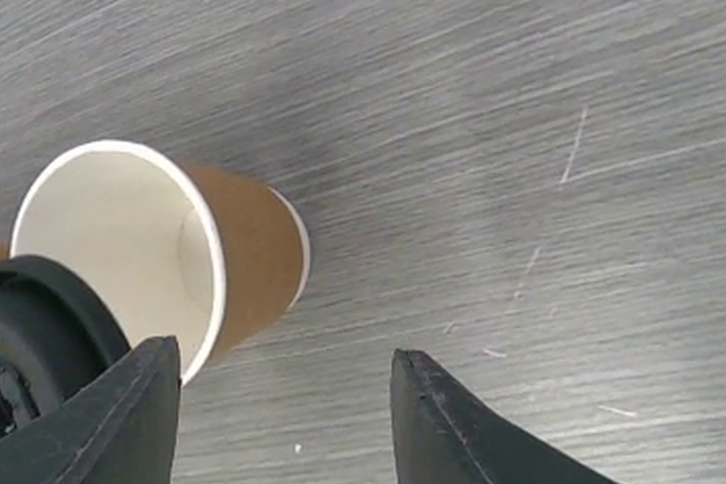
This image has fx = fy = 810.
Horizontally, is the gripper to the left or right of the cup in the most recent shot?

right

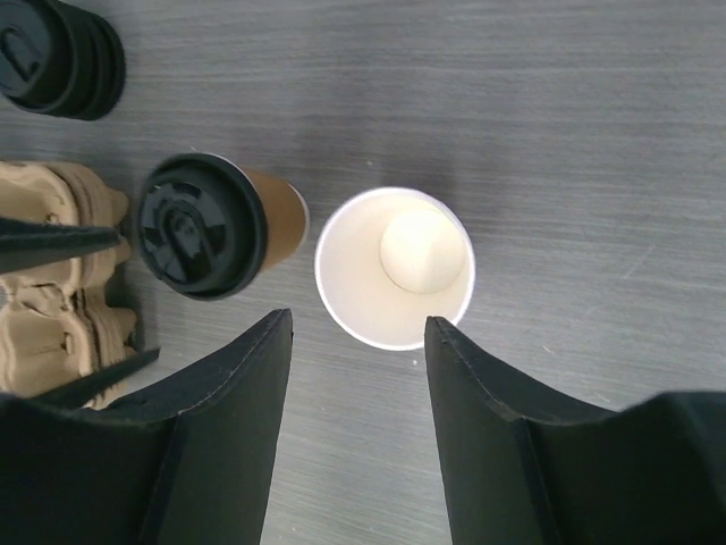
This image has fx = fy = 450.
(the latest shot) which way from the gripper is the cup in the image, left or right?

left

